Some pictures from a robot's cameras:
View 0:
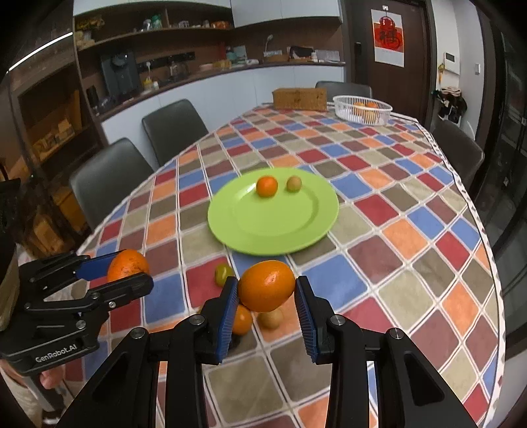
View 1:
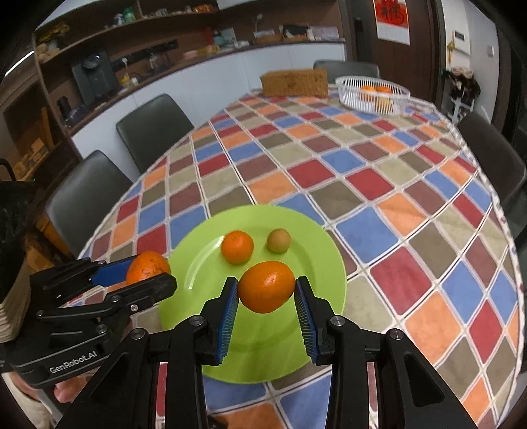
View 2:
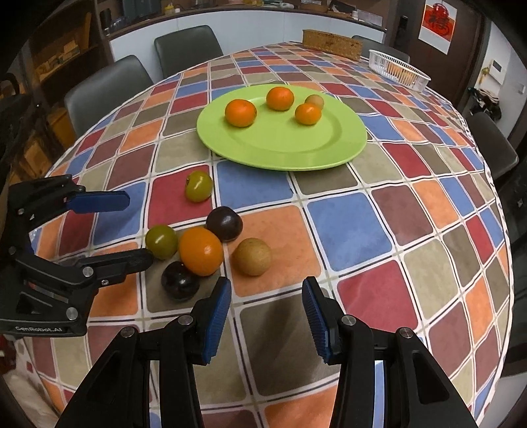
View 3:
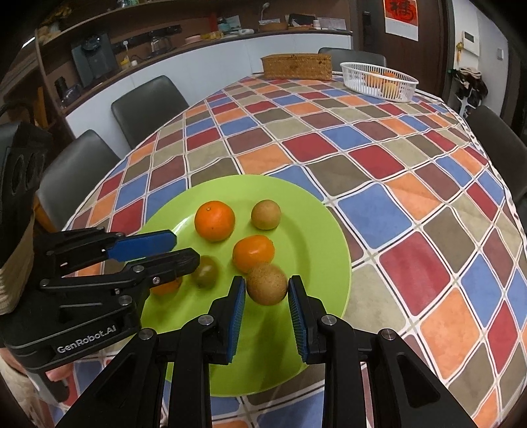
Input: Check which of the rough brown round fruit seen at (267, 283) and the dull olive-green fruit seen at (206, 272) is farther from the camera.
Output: the dull olive-green fruit
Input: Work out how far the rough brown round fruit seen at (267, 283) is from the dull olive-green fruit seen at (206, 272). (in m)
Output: 0.069 m
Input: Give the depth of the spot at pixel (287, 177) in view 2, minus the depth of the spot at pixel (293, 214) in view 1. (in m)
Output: -0.061 m
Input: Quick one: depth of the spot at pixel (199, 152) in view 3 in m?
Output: 0.329 m
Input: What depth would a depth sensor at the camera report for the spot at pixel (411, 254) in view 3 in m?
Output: 0.164 m
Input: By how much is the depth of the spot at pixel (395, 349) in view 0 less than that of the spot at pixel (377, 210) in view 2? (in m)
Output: 0.131 m
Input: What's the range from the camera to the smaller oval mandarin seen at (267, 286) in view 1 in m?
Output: 0.113 m
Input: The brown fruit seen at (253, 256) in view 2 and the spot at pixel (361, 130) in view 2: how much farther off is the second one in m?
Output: 0.086 m
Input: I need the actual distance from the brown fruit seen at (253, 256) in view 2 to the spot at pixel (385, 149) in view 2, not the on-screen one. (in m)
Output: 0.241 m
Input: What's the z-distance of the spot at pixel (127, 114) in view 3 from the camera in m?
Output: 0.669 m
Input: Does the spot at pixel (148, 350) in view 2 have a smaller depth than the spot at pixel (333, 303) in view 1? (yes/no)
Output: yes
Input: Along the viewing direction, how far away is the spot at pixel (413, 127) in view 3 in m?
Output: 0.315 m
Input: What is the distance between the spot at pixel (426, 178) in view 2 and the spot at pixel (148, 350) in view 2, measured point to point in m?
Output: 0.336 m
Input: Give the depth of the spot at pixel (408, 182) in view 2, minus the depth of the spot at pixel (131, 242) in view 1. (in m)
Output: -0.112 m
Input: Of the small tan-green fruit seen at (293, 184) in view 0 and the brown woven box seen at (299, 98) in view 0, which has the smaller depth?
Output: the small tan-green fruit
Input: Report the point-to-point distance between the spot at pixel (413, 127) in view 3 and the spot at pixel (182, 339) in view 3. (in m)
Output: 0.500 m
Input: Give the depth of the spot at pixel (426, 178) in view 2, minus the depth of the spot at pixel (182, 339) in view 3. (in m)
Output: 0.151 m
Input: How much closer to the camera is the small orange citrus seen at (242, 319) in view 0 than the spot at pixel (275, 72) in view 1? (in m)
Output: 0.461 m
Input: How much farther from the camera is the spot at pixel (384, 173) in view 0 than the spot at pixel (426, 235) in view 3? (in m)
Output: 0.236 m
